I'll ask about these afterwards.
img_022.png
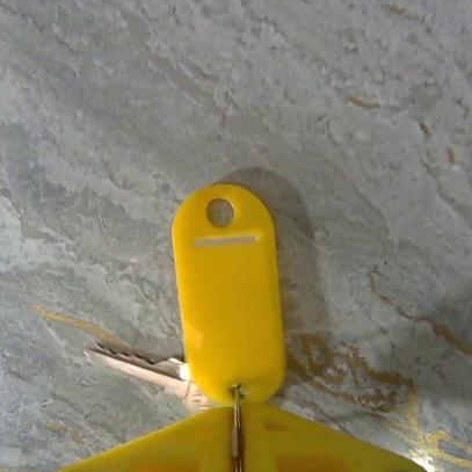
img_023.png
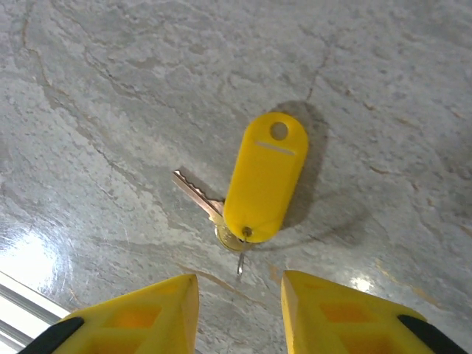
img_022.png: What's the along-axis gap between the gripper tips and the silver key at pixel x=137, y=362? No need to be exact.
2 centimetres
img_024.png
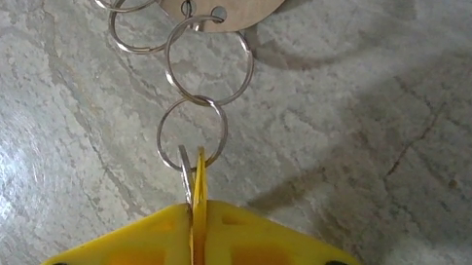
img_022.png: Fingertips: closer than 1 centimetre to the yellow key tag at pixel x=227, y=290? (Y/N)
N
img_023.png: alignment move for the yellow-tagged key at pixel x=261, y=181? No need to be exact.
1 centimetre to the right, 3 centimetres up
